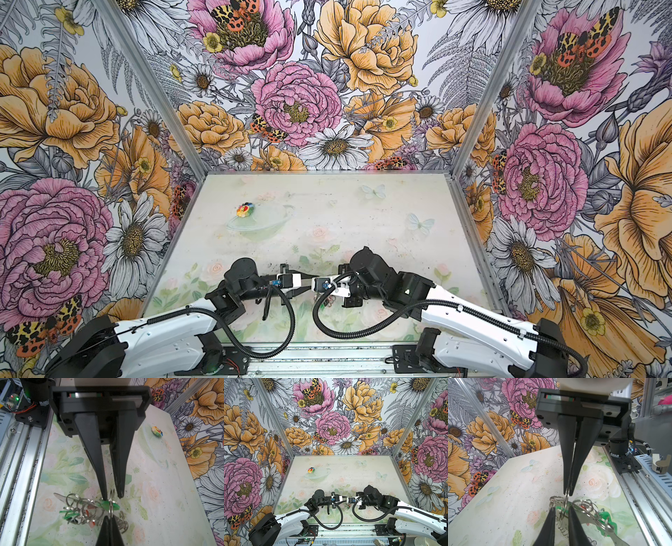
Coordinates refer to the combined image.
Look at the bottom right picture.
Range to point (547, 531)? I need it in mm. Approximately 67 mm.
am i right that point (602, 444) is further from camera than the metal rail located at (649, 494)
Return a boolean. False
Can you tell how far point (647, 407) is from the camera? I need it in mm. Approximately 510 mm.
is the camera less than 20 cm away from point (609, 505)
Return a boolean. False
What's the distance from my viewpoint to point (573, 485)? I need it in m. Approximately 0.100 m.
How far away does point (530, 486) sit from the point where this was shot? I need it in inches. Approximately 17.0 in.
